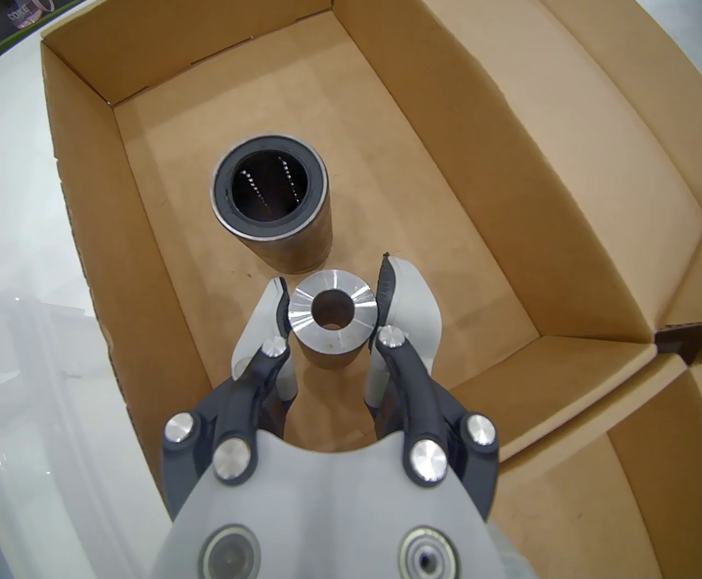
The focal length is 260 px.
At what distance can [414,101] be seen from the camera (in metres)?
0.17

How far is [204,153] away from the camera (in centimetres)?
18.9

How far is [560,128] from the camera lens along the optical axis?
0.12 m

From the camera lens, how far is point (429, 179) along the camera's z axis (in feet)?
0.59

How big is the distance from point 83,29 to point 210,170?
11.9cm

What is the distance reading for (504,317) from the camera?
165mm

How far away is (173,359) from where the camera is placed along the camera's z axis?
138 millimetres

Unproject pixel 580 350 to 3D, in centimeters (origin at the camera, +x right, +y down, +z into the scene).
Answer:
(12.1, 3.8, 12.4)

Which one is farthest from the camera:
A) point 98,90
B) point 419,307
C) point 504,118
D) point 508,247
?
point 98,90

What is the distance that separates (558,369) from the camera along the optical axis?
0.397ft

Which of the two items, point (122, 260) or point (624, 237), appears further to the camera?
point (122, 260)

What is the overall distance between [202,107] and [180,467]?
23.3cm

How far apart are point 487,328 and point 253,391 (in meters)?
0.15

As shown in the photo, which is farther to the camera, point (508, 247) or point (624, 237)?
point (508, 247)

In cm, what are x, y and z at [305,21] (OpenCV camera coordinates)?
(-3.1, -21.3, 20.7)

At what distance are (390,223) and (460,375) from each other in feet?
0.35

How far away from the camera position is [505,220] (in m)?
0.15
